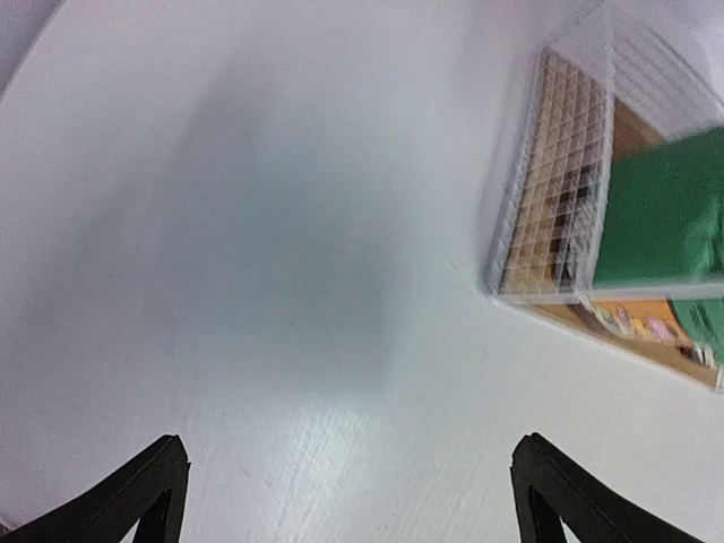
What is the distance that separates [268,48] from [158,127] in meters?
0.080

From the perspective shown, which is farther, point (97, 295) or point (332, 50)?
point (332, 50)

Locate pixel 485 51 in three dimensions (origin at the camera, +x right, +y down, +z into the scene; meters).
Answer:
(0.095, -0.150, 0.232)

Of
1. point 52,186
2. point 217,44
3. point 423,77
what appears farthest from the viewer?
point 423,77

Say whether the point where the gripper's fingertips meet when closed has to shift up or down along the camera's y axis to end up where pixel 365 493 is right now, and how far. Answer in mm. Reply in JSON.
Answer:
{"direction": "down", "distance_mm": 78}

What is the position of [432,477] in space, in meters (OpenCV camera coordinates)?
(0.048, 0.126, 0.202)

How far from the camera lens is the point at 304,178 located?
202 millimetres

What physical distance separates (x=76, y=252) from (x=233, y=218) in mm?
94

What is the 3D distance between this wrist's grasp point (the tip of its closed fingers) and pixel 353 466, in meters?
0.117

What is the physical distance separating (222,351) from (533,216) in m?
0.191

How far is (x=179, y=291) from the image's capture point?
18.5 cm

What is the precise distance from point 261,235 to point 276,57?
0.358 ft

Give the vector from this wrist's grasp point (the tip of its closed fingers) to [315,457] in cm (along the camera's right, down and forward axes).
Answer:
(-1.9, 5.2, 9.8)

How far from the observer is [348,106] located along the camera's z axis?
21.0cm

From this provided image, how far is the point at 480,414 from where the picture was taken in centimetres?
21.0

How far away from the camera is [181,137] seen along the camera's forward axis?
191 mm

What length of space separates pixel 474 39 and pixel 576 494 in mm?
271

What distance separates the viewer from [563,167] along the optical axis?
0.213 metres

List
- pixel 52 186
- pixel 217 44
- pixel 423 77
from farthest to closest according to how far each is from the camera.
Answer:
1. pixel 423 77
2. pixel 217 44
3. pixel 52 186

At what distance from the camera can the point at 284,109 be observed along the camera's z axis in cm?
20.3

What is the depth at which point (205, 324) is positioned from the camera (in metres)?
0.186

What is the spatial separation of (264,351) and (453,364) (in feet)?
0.343

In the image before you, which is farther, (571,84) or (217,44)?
(571,84)

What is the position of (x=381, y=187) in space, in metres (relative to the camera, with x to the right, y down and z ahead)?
(0.017, -0.043, 0.209)

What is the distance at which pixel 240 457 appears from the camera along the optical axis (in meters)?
0.184

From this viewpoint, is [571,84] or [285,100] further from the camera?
[571,84]

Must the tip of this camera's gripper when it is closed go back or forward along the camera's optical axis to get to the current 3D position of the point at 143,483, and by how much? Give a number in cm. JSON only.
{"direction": "back", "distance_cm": 2.4}
